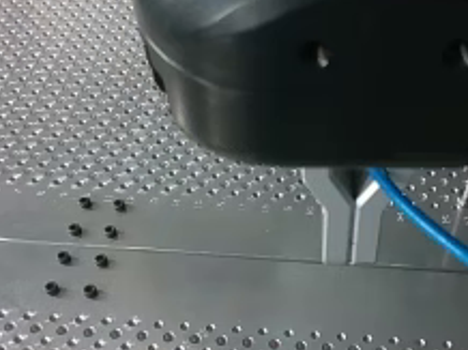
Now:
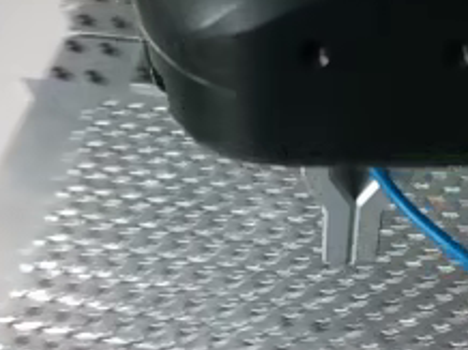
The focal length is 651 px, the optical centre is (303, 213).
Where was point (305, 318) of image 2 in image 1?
out of view
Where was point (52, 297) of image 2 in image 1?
out of view
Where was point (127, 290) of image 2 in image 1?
out of view
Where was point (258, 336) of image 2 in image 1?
out of view
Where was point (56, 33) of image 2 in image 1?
out of view
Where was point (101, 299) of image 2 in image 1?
out of view
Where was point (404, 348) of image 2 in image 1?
out of view
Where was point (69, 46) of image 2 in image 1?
out of view
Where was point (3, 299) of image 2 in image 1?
out of view
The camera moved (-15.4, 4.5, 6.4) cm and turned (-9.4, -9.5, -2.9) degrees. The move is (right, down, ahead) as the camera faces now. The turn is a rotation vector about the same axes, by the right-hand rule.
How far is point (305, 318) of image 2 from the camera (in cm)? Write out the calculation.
Match in image 1: out of view, so can't triangulate
Estimated depth ≈ 39.6 cm
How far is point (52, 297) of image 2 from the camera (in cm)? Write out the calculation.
Match in image 1: out of view, so can't triangulate
Estimated depth ≈ 41.8 cm
